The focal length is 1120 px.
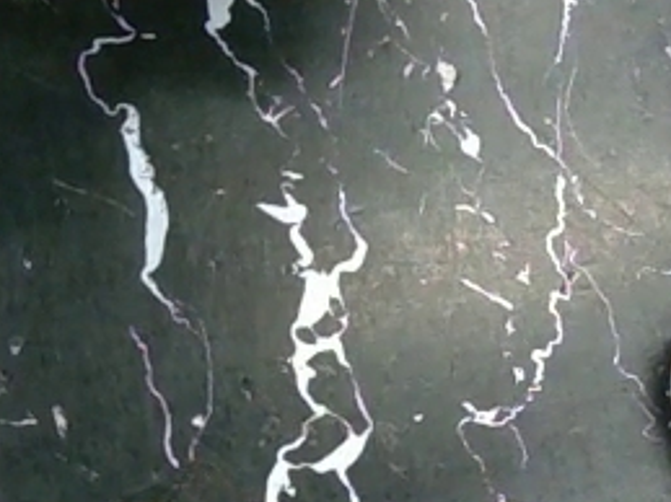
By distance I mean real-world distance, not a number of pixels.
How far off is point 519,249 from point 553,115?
42 mm

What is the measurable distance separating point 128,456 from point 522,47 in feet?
0.540

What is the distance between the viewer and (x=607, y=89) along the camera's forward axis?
0.338 m

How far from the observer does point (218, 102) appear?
1.122ft

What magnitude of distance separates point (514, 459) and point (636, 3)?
5.69 inches

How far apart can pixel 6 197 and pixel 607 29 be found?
0.180 meters

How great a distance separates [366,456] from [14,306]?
0.105 m

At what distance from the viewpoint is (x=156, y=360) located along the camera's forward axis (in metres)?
0.332

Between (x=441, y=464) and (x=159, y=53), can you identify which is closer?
(x=441, y=464)

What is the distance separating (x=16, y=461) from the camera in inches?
12.95

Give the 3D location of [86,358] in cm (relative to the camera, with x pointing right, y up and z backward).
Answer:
(-6.7, -3.1, -33.2)

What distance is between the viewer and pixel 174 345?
13.07 inches

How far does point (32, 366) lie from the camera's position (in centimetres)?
33.3

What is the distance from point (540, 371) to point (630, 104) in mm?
86

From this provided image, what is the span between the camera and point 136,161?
1.117ft

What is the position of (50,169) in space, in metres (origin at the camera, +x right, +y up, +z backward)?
(-0.077, 0.022, -0.341)

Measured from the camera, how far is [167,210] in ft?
1.108

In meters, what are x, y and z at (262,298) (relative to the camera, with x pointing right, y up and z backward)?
(-0.019, -0.014, -0.333)

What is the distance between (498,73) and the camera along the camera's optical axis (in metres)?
0.340
